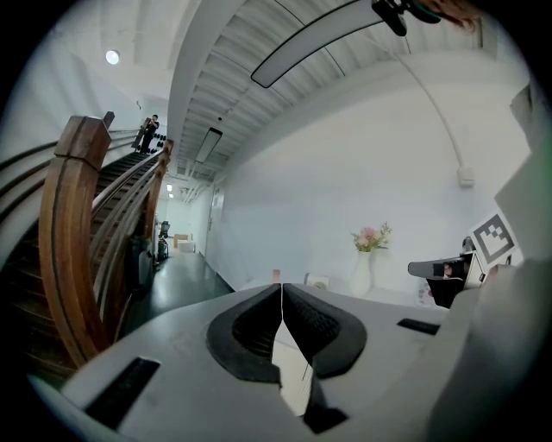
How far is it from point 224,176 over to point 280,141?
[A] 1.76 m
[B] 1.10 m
A
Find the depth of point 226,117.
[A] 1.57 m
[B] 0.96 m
A
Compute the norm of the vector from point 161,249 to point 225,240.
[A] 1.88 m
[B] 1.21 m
A
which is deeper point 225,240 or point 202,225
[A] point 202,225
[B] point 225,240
A
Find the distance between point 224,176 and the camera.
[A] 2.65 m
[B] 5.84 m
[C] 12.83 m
A
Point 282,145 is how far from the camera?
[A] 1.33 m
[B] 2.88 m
A
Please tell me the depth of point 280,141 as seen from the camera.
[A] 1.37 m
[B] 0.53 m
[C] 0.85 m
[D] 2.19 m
A
